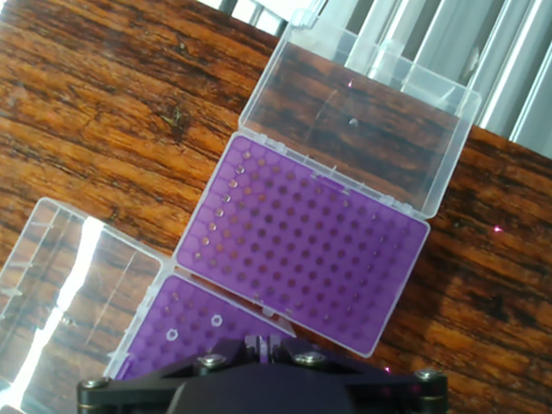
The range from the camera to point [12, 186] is 32.6cm.
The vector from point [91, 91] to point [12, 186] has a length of 7.8cm.
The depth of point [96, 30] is 33.0cm.
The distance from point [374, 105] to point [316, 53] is 5.0cm.
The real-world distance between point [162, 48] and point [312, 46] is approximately 9.6cm.
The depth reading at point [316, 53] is 33.4cm.
